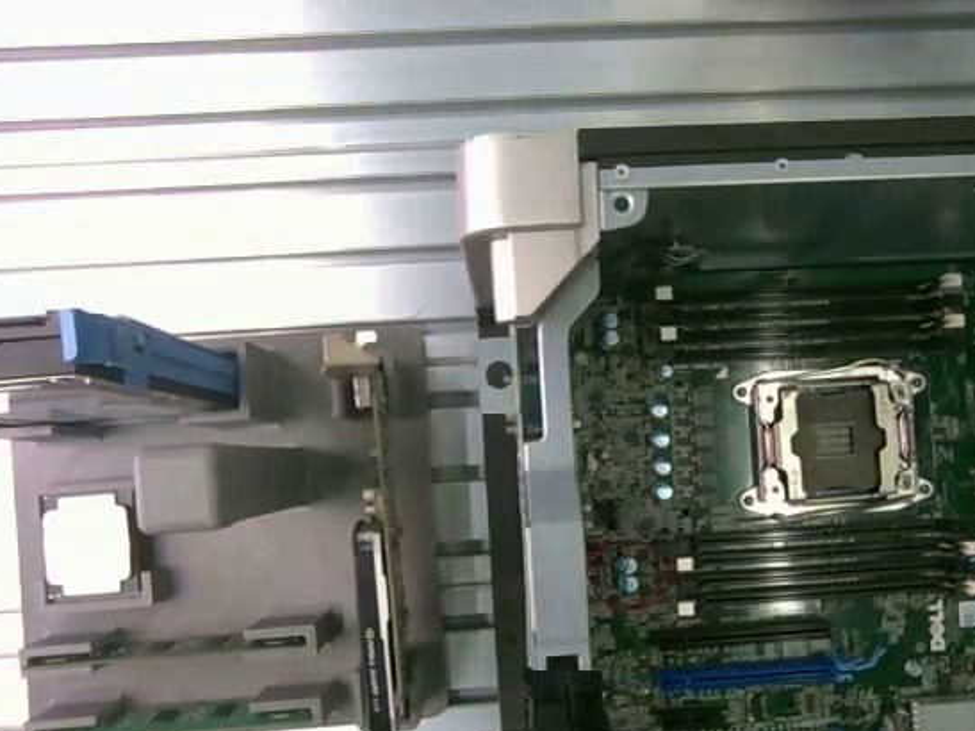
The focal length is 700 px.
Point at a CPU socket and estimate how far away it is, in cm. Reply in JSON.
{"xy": [835, 434], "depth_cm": 36.2}
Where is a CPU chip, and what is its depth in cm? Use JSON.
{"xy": [90, 542], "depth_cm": 35.1}
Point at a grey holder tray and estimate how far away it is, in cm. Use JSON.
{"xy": [230, 519], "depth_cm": 24.2}
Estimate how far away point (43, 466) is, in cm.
36.5
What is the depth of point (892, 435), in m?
0.360
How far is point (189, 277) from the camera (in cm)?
37.7
